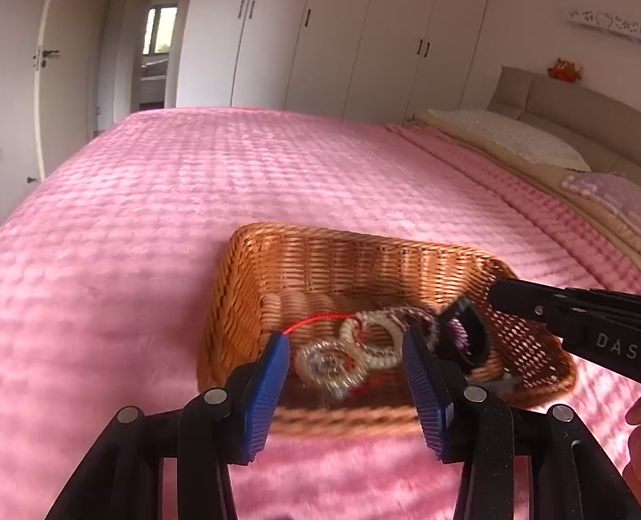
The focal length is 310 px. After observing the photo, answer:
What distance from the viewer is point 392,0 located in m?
1.46

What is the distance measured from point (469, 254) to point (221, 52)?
1.86 m

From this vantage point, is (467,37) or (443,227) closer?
(443,227)

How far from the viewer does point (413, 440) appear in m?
0.19

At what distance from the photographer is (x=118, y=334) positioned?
210mm

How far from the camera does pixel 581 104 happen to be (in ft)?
3.19

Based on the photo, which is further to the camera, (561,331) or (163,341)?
(163,341)

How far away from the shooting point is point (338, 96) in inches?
72.62

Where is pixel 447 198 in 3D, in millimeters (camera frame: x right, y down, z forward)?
(281, -138, 629)

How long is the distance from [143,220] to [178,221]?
0.05m

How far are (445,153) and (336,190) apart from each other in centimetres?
70.4

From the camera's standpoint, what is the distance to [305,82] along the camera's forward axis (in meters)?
1.73

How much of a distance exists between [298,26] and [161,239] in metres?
1.82

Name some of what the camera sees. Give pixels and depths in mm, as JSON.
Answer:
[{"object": "wicker basket", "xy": [297, 251], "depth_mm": 284}]

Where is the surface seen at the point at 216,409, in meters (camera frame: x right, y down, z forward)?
(-0.029, 0.040, 0.073)

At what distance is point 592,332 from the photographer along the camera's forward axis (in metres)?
0.08

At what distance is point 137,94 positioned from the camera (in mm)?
3008
